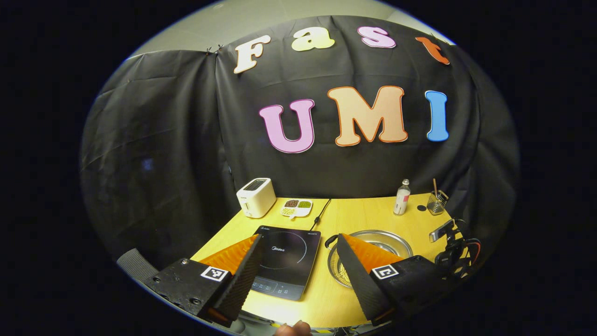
Prompt: is the spot at (x=310, y=143) further away than 40 inches from cam
True or false?
Response: false

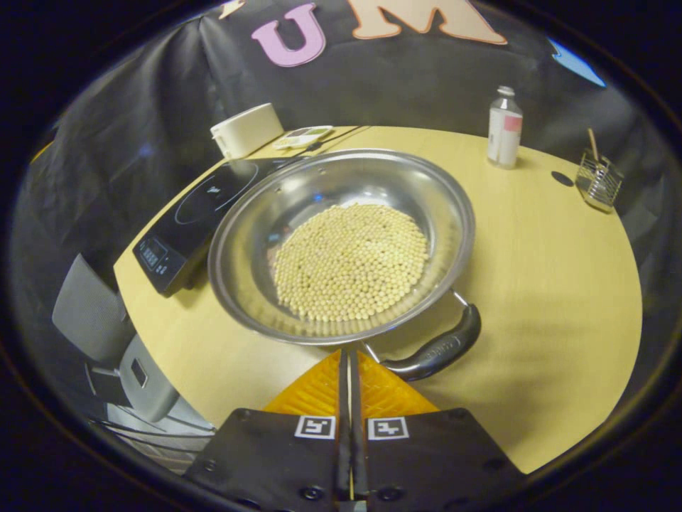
Prompt: is the spot at (x=463, y=233) further away than 4.8 inches from cam
True or false?
Response: true

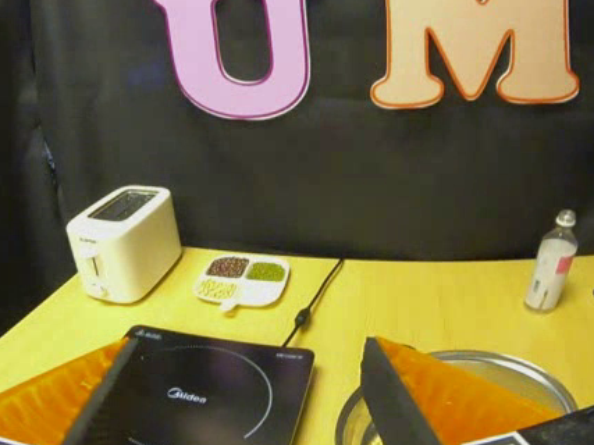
Prompt: is the spot at (x=196, y=85) further away than 15 inches from cam
True or false?
Response: true

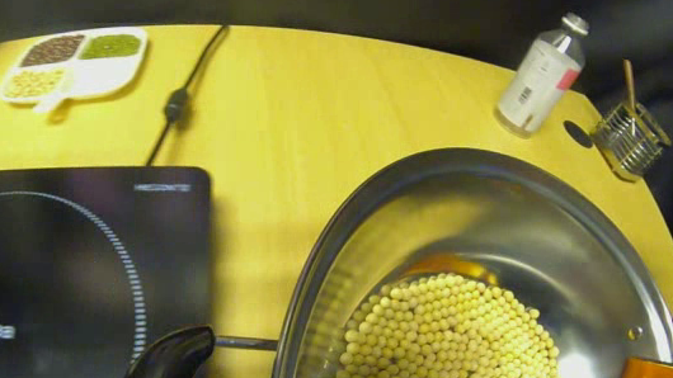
Prompt: is the spot at (x=517, y=325) further away than 4 inches from cam
True or false?
Response: true

